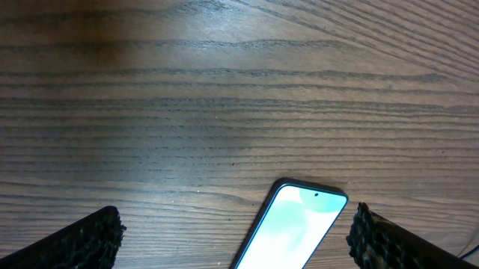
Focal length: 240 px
What direction, left or right, puts the gripper in line with the phone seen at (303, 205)?
Right.

How far from the camera would you say the phone is?
203 mm.

